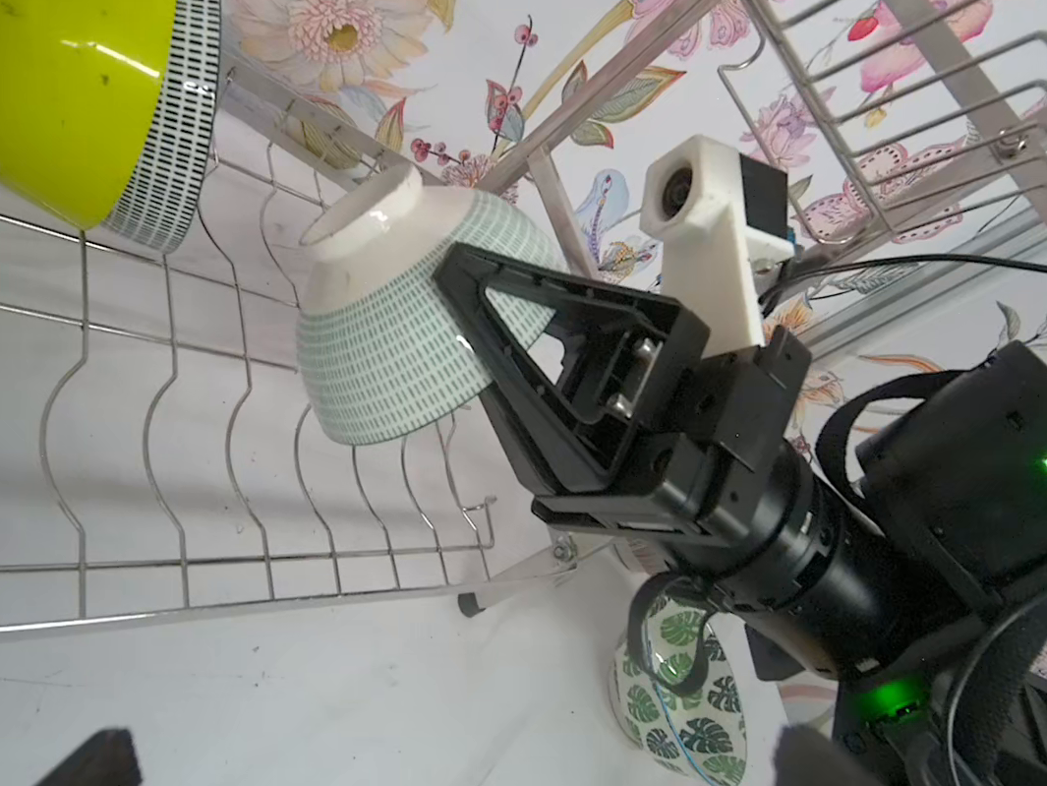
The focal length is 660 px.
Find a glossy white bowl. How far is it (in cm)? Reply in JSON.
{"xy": [391, 352], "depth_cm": 21.7}
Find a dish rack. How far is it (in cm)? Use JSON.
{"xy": [94, 475], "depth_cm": 27.8}
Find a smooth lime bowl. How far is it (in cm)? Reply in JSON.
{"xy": [55, 44], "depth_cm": 19.7}
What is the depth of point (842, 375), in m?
0.808
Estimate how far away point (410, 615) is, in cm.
37.0
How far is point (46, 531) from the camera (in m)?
0.255
